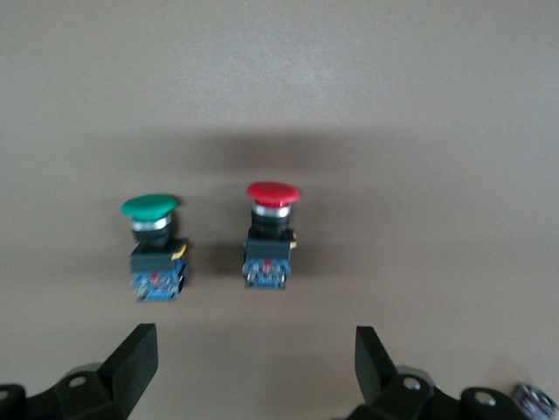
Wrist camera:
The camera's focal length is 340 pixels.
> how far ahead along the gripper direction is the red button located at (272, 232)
9.3 cm
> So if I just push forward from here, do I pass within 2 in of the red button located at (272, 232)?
Yes
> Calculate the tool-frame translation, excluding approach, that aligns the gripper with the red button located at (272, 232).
Right by 0.5 cm; up by 3.4 cm
